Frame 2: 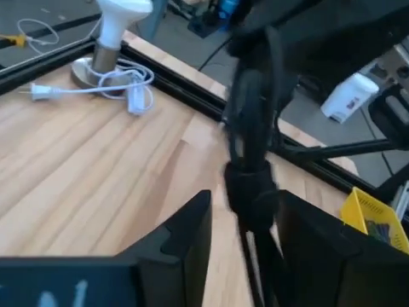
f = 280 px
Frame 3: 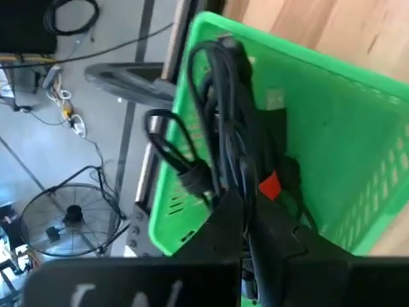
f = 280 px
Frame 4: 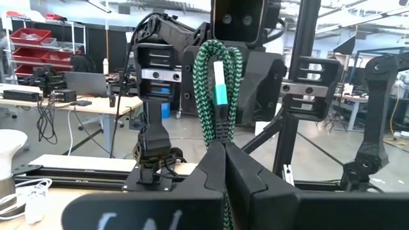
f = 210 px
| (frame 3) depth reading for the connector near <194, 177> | 6.0 inches |
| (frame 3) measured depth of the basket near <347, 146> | 5.9 inches |
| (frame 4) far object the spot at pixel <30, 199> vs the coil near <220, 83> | the spot at pixel <30, 199> |
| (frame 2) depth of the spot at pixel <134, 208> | 14.4 inches |
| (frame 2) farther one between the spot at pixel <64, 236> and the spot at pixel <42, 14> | the spot at pixel <42, 14> |
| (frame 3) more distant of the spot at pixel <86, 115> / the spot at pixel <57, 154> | the spot at pixel <57, 154> |
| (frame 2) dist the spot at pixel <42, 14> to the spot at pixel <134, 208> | 99.5 inches |
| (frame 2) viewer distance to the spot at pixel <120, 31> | 18.1 inches |
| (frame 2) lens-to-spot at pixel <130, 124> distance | 18.8 inches |
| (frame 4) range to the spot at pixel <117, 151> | 91.7 inches |
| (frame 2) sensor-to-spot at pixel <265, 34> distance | 3.4 inches |
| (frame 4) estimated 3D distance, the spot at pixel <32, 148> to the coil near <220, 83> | 124.4 inches |
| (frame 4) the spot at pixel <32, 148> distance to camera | 96.3 inches |
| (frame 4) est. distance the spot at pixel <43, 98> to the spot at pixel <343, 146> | 164.4 inches |
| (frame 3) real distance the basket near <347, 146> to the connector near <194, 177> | 3.4 inches |
